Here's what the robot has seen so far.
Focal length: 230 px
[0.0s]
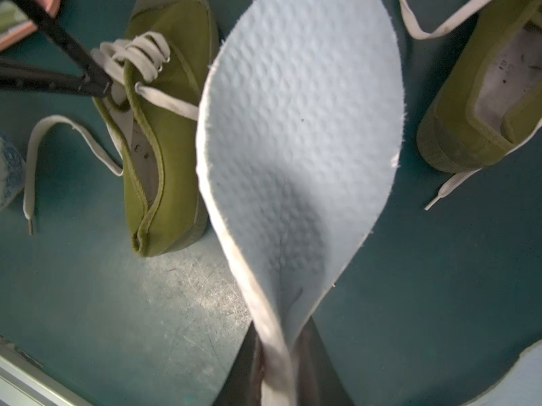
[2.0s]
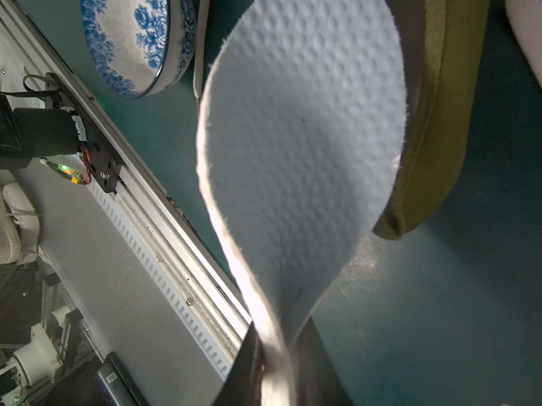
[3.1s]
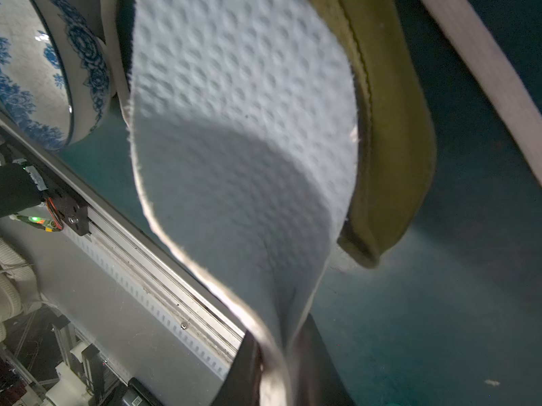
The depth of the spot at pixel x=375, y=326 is 18.6 centimetres.
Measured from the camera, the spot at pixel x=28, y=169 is 32.2 centimetres away.
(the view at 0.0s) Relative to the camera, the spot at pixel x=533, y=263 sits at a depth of 22.6 centimetres.
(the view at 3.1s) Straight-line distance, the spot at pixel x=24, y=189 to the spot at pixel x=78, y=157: 9.1 centimetres.
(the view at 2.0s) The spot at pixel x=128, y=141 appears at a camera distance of 32.1 centimetres.
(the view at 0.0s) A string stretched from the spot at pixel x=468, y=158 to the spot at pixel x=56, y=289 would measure 44.8 centimetres.
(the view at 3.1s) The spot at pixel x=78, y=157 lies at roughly 30.0 centimetres from the camera.
